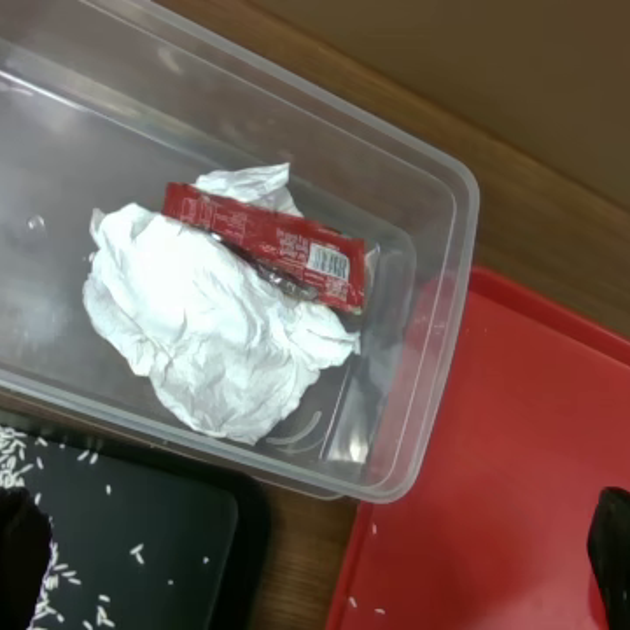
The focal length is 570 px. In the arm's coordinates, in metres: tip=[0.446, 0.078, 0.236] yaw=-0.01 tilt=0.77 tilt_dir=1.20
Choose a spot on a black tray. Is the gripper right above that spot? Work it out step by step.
Black tray: pixel (184, 506)
Where the gripper would land: (176, 480)
Error right in the image ≈ 0.005 m
Error up in the image ≈ -0.014 m
Image right, in the arm's axes = (cos(yaw), sin(yaw)) = (cos(-0.01), sin(-0.01)) = (1.000, -0.010)
Image up, in the arm's axes = (-sin(yaw), cos(yaw)) = (0.010, 1.000)
Move = error right × image right + error up × image up = 0.005 × (1.000, -0.010) + (-0.014) × (0.010, 1.000) = (0.005, -0.014) m
Target = tip + move = (0.446, 0.078) + (0.005, -0.014) = (0.451, 0.064) m
Distance to move = √(0.005² + (-0.014)²) = 0.015 m
Lined up (within 0.02 m)? 0.015 < 0.02, so yes
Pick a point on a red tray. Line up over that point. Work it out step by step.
Red tray: pixel (573, 413)
Where the gripper would land: (176, 480)
Error right in the image ≈ 0.285 m
Error up in the image ≈ 0.047 m
Image right, in the arm's axes = (cos(yaw), sin(yaw)) = (cos(-0.01), sin(-0.01)) = (1.000, -0.010)
Image up, in the arm's axes = (-sin(yaw), cos(yaw)) = (0.010, 1.000)
Move = error right × image right + error up × image up = 0.285 × (1.000, -0.010) + 0.047 × (0.010, 1.000) = (0.285, 0.044) m
Target = tip + move = (0.446, 0.078) + (0.285, 0.044) = (0.731, 0.122) m
Distance to move = √(0.285² + 0.044²) = 0.288 m
Lined up already (within 0.02 m)? 0.288 ≥ 0.02, so no
